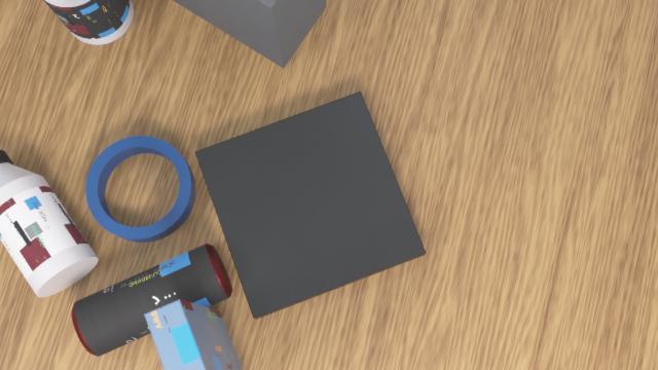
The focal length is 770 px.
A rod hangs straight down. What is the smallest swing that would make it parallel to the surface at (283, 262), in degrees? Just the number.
90
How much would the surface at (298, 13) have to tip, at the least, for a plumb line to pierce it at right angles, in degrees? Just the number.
90
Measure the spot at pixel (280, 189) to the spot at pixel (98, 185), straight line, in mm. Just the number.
169
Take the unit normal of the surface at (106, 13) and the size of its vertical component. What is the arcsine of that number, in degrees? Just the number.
0
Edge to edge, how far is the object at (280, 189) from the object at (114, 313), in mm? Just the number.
9
